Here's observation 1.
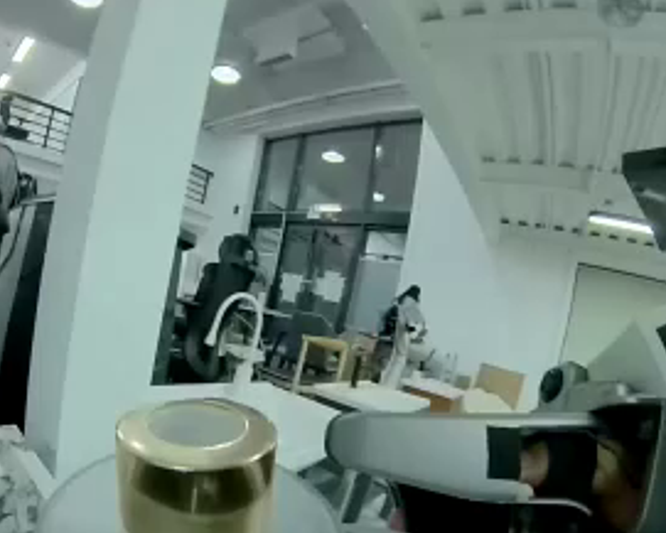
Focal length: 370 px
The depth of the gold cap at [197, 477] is 0.05 meters.
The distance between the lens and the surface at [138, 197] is 0.68 meters.
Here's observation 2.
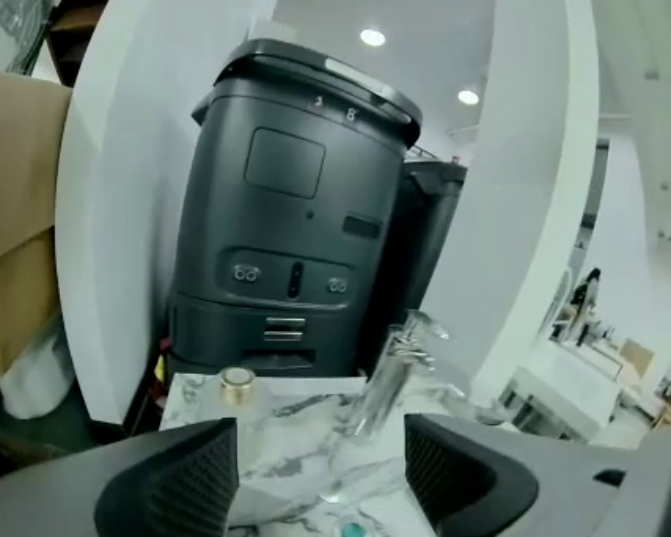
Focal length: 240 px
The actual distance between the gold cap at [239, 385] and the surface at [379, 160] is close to 0.58 meters.
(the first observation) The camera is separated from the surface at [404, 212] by 6.35 meters.
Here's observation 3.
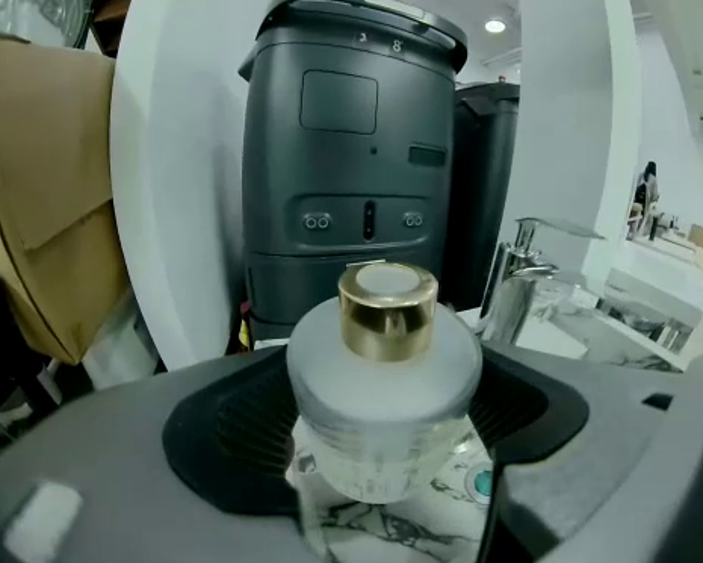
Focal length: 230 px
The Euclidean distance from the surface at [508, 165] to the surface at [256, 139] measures 0.77 meters.
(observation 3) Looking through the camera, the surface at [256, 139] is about 0.41 meters away.
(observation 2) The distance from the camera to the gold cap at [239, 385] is 0.17 meters.
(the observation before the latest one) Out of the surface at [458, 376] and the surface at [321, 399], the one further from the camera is the surface at [458, 376].
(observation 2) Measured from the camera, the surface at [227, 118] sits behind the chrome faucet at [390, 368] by 0.22 meters.
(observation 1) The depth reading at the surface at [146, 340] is 0.71 meters.
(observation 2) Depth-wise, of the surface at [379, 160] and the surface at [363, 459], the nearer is the surface at [363, 459].
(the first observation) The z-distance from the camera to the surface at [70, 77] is 4.72 meters.
